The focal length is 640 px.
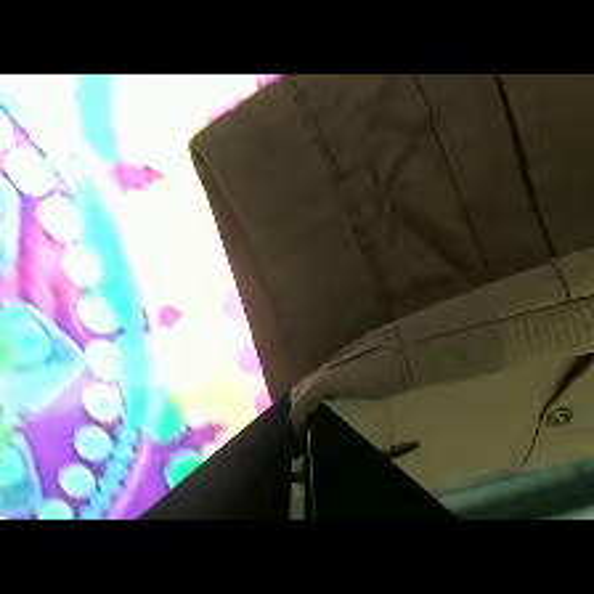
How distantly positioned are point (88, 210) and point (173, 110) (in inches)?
2.00

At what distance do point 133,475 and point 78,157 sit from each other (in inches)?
5.64

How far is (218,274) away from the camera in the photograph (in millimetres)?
259

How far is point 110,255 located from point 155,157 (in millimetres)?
43

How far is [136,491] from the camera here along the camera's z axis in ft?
0.962

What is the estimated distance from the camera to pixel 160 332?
0.267 meters

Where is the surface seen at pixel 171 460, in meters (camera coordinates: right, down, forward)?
(-0.048, 0.069, 0.289)

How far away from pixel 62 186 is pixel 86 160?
1.4cm

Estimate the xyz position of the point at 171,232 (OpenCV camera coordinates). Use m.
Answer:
(-0.042, -0.030, 0.251)

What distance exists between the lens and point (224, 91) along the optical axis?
0.233m

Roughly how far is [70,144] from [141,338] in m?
0.082

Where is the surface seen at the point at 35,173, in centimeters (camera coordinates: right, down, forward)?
(-9.0, -5.0, 23.8)

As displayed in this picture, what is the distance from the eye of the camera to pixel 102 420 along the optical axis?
0.916 feet

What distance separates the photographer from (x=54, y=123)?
232mm

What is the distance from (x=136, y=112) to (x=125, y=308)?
0.078m

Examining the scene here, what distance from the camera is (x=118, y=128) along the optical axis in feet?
0.771

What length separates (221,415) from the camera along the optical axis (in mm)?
283

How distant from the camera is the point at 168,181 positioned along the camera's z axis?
24.4 cm
